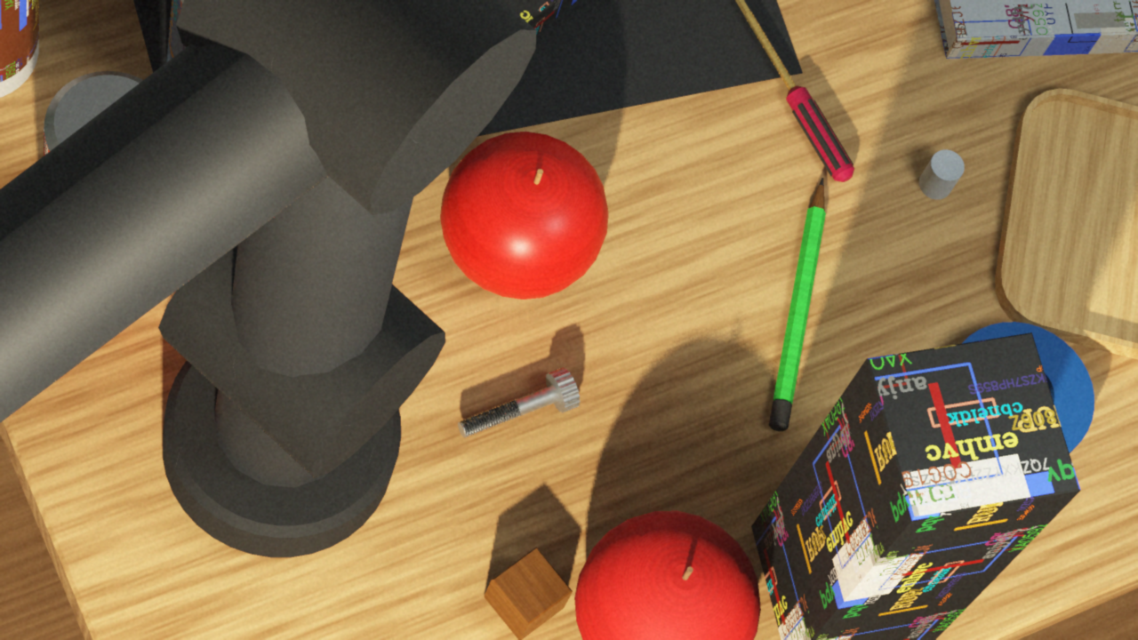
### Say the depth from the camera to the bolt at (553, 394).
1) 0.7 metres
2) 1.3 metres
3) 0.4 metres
2)

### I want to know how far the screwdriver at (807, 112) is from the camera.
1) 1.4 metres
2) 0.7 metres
1)

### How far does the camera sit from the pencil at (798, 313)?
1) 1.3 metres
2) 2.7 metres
1)

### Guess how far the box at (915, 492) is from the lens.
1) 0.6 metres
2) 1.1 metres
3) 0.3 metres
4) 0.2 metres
2)

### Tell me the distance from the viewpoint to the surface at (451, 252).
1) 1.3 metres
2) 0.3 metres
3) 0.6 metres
1)

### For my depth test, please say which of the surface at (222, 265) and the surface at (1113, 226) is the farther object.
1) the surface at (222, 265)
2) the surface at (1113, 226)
2)

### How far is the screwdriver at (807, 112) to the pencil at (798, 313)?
0.1 metres

